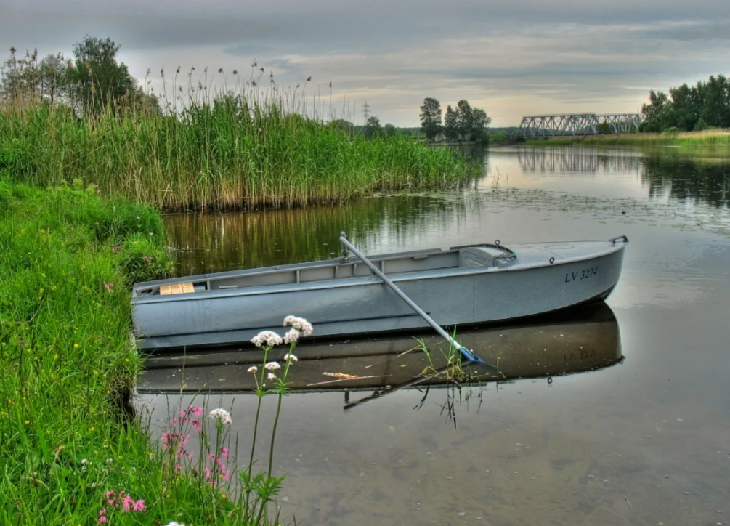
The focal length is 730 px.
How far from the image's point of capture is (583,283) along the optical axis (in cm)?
717

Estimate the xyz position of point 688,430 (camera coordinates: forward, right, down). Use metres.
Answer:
(4.52, 1.99, 1.03)

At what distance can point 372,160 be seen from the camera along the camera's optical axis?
698 inches

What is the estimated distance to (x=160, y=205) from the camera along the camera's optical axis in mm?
13597

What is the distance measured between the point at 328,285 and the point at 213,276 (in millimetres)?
1247

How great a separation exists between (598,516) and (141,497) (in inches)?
84.4

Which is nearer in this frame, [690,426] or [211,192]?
[690,426]

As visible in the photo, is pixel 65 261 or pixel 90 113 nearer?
pixel 65 261

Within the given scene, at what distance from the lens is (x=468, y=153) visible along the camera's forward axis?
43535 mm

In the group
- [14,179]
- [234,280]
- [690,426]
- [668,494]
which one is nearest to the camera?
[668,494]

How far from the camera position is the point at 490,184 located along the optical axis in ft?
70.8

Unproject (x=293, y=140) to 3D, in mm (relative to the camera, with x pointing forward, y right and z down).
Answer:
(14503, -1406, -2418)

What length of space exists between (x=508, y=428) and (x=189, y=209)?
1084 centimetres

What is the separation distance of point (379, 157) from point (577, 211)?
546cm

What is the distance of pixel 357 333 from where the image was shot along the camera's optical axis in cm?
662

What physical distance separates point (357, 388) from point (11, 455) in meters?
2.81

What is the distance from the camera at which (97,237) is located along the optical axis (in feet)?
29.7

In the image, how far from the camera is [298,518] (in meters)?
3.56

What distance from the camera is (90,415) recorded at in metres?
3.80

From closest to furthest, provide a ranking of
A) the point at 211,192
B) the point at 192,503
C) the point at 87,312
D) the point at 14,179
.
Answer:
the point at 192,503
the point at 87,312
the point at 14,179
the point at 211,192

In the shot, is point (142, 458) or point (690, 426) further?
point (690, 426)

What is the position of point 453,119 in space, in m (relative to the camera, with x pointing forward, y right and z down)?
(67.63, 8.16, -13.22)

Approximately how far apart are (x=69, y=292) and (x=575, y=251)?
4665 millimetres
